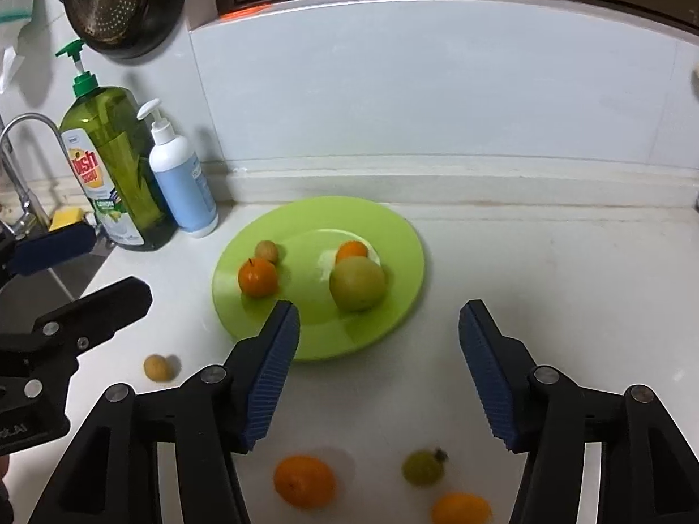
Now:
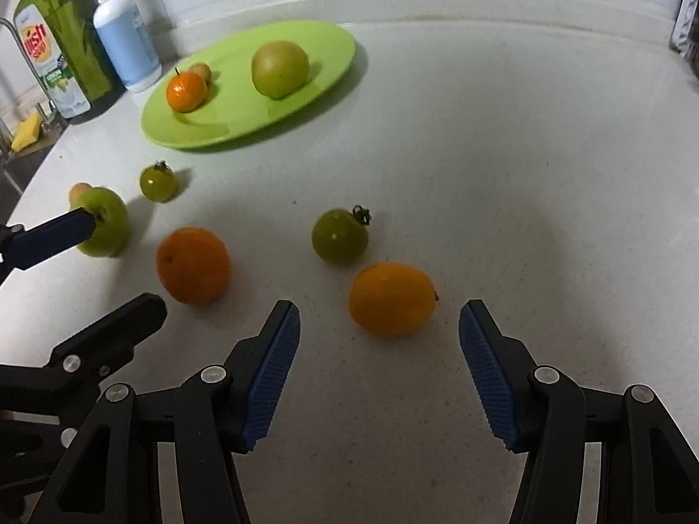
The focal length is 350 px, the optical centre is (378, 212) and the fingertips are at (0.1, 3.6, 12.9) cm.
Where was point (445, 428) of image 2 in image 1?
out of view
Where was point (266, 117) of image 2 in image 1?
[346, 337]
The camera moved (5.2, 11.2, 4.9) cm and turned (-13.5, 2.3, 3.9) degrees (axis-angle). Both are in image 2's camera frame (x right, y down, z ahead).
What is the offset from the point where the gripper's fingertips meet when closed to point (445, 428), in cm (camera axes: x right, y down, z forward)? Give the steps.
In image 1: out of view, so can't triangulate
Depth by eye ~ 12.8 cm
Right of the camera ~ 2.9 cm
Down from the camera ~ 9.3 cm
From the fingertips = (right, down, depth) - fingertips = (2.9, 9.3, 12.8) - (0.1, 3.6, 12.9) = (2.8, 5.7, -0.1) cm
Is that point where the fingertips would close? no
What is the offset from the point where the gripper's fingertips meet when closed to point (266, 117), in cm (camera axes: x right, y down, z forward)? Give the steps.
In image 1: (346, 337)
Lens distortion: too large to triangulate
Depth by eye ~ 25.1 cm
Right of the camera ~ -8.6 cm
Down from the camera ~ -7.3 cm
From the fingertips = (right, down, depth) - fingertips = (-8.6, -7.3, 25.1) - (0.1, 3.6, 12.9) = (-8.7, -10.9, 12.2) cm
Is that point where the fingertips would close? no
